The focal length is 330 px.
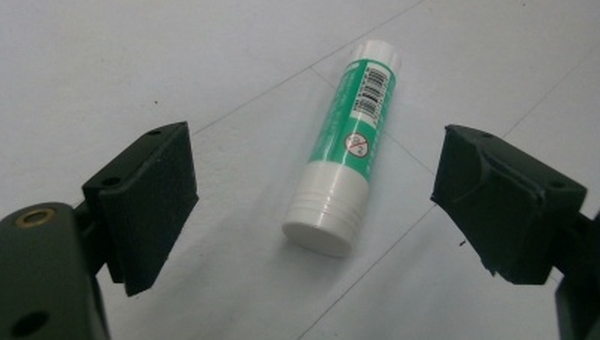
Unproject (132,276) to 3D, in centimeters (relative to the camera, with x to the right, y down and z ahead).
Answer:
(-3.9, 2.5, 7.3)

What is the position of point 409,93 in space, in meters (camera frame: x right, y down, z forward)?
(0.056, -0.039, 0.167)

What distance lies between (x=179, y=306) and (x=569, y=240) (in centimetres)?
11.4

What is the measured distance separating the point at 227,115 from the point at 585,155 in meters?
0.172

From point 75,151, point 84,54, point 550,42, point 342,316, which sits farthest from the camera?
point 550,42

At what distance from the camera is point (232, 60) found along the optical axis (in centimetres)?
17.0

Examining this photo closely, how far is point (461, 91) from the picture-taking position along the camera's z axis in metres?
0.170

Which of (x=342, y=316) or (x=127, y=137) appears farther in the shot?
(x=127, y=137)

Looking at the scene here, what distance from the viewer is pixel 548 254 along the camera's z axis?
0.073m

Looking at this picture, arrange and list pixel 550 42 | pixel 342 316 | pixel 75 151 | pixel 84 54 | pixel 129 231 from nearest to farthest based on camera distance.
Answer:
pixel 129 231 → pixel 342 316 → pixel 75 151 → pixel 84 54 → pixel 550 42

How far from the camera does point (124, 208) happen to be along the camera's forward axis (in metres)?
0.067

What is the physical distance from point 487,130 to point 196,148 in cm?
13.8

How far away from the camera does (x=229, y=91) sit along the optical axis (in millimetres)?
160

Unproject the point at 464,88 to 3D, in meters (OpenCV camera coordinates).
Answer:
(0.086, -0.043, 0.171)

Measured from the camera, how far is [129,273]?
7.3 cm

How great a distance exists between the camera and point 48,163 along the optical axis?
0.136 metres

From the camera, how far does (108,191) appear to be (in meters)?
0.066

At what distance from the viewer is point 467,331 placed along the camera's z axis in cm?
11.5

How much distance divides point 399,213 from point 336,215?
39 mm

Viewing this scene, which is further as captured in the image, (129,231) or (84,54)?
(84,54)

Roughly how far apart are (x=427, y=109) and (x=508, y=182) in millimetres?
94

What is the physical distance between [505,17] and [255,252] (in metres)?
0.208

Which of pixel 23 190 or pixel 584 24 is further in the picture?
pixel 584 24
